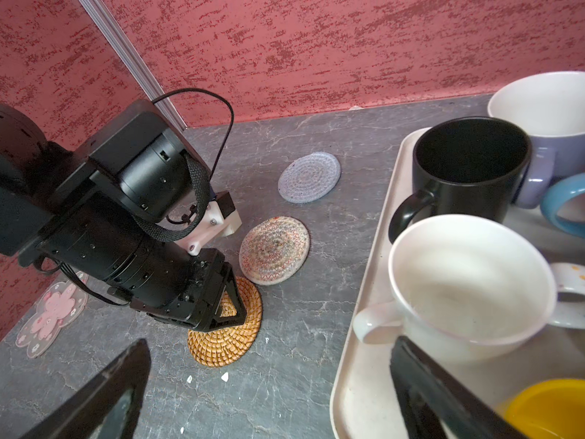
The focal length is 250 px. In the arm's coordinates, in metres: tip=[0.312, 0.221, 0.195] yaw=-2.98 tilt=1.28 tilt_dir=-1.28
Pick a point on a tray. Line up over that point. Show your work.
Tray: pixel (365, 412)
Going straight down, the gripper lands at: (349, 420)
Gap right in the image ≈ 0.014 m
Gap up in the image ≈ 0.005 m
Image right, in the arm's axes = (cos(yaw), sin(yaw)) = (cos(-2.98), sin(-2.98)) = (-0.987, -0.161)
Image up, in the arm's axes = (-sin(yaw), cos(yaw)) = (0.161, -0.987)
Move = gap right × image right + gap up × image up = 0.014 × (-0.987, -0.161) + 0.005 × (0.161, -0.987) = (-0.013, -0.007) m
Goal = tip + move = (0.312, 0.221) + (-0.013, -0.007) = (0.299, 0.214) m
Length of the move = √((-0.013)² + (-0.007)²) = 0.015 m
Lined up before moving (within 0.02 m)? 0.015 < 0.02, so yes
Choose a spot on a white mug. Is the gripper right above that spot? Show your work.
White mug: pixel (474, 285)
Going straight down, the gripper lands at: (349, 420)
Gap right in the image ≈ 0.127 m
Gap up in the image ≈ 0.071 m
Image right, in the arm's axes = (cos(yaw), sin(yaw)) = (cos(-2.98), sin(-2.98)) = (-0.987, -0.161)
Image up, in the arm's axes = (-sin(yaw), cos(yaw)) = (0.161, -0.987)
Move = gap right × image right + gap up × image up = 0.127 × (-0.987, -0.161) + 0.071 × (0.161, -0.987) = (-0.114, -0.091) m
Goal = tip + move = (0.312, 0.221) + (-0.114, -0.091) = (0.198, 0.130) m
Length of the move = √((-0.114)² + (-0.091)²) = 0.146 m
Lined up (within 0.02 m)? 0.146 ≥ 0.02, so no
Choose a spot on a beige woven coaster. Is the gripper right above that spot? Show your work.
Beige woven coaster: pixel (216, 348)
Going straight down, the gripper lands at: (349, 420)
Gap right in the image ≈ -0.137 m
Gap up in the image ≈ 0.072 m
Image right, in the arm's axes = (cos(yaw), sin(yaw)) = (cos(-2.98), sin(-2.98)) = (-0.987, -0.161)
Image up, in the arm's axes = (-sin(yaw), cos(yaw)) = (0.161, -0.987)
Move = gap right × image right + gap up × image up = -0.137 × (-0.987, -0.161) + 0.072 × (0.161, -0.987) = (0.147, -0.049) m
Goal = tip + move = (0.312, 0.221) + (0.147, -0.049) = (0.459, 0.172) m
Length of the move = √(0.147² + (-0.049)²) = 0.155 m
Lined up (within 0.02 m)? 0.155 ≥ 0.02, so no
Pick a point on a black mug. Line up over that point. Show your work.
Black mug: pixel (472, 154)
Going straight down, the gripper lands at: (349, 420)
Gap right in the image ≈ 0.175 m
Gap up in the image ≈ 0.174 m
Image right, in the arm's axes = (cos(yaw), sin(yaw)) = (cos(-2.98), sin(-2.98)) = (-0.987, -0.161)
Image up, in the arm's axes = (-sin(yaw), cos(yaw)) = (0.161, -0.987)
Move = gap right × image right + gap up × image up = 0.175 × (-0.987, -0.161) + 0.174 × (0.161, -0.987) = (-0.145, -0.200) m
Goal = tip + move = (0.312, 0.221) + (-0.145, -0.200) = (0.167, 0.021) m
Length of the move = √((-0.145)² + (-0.200)²) = 0.247 m
Lined up before moving (within 0.02 m)? 0.247 ≥ 0.02, so no
